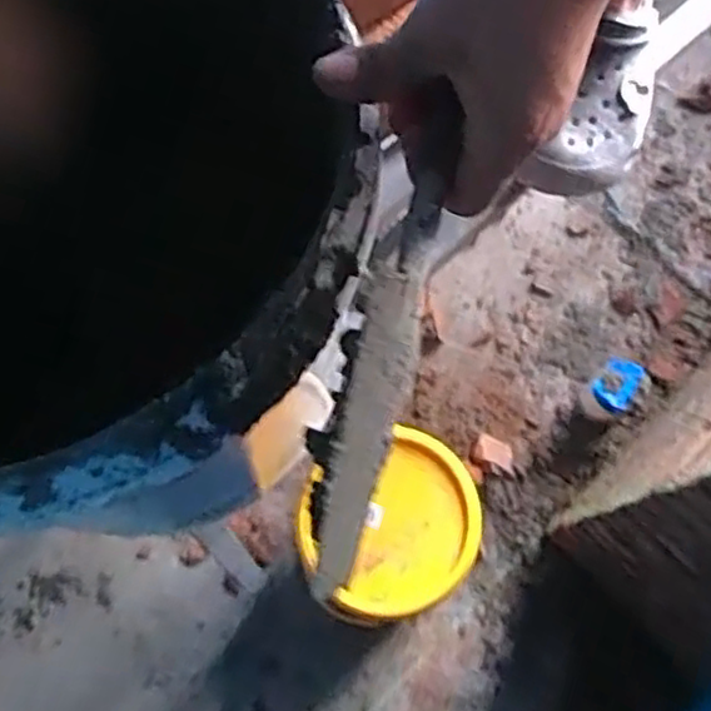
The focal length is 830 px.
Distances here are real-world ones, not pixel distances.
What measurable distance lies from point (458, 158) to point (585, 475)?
1107 millimetres

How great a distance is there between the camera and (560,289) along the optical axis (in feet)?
4.868

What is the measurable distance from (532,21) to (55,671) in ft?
4.217

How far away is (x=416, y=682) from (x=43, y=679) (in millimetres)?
549

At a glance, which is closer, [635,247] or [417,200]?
[417,200]

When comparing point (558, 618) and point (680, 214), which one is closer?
point (558, 618)

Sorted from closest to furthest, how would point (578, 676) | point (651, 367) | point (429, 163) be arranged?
point (429, 163)
point (578, 676)
point (651, 367)

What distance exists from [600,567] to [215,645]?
1.950 feet

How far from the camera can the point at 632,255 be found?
1.490 metres

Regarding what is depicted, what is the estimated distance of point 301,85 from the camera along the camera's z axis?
475 millimetres

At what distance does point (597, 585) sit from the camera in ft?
4.208

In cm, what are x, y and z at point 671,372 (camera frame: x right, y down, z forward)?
(54.4, 2.6, 141.3)

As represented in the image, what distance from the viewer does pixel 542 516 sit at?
4.486 feet

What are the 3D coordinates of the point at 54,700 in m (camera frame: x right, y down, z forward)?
(-0.432, 0.490, 1.317)

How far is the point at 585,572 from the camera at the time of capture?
1297mm

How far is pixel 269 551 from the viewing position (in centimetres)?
136.9

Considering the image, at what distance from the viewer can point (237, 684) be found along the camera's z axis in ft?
4.385

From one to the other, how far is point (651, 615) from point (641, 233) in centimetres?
66.4

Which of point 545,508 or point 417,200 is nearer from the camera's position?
point 417,200

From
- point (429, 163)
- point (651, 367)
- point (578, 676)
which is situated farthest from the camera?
point (651, 367)

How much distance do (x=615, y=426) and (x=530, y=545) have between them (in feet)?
0.795

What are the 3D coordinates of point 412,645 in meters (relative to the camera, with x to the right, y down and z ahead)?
(0.092, 0.439, 1.351)

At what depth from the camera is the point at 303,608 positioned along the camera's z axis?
1.370 meters
